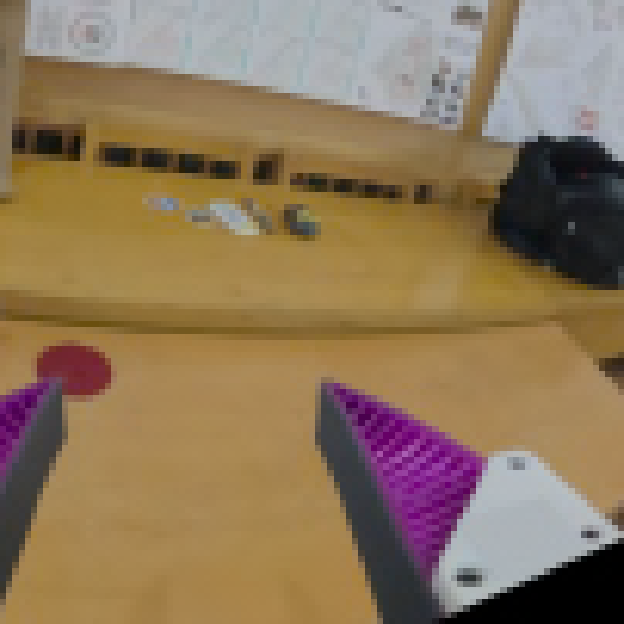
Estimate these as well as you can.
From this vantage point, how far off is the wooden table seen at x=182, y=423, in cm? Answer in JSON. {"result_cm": 58.7}
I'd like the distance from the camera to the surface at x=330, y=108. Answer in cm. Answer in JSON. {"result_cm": 112.4}
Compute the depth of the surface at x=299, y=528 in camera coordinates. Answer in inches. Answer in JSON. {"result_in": 20.6}
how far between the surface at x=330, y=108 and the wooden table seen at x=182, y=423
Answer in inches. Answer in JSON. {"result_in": 31.6}
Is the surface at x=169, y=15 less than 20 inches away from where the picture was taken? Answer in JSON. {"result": false}
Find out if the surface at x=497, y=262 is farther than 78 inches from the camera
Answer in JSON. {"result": false}
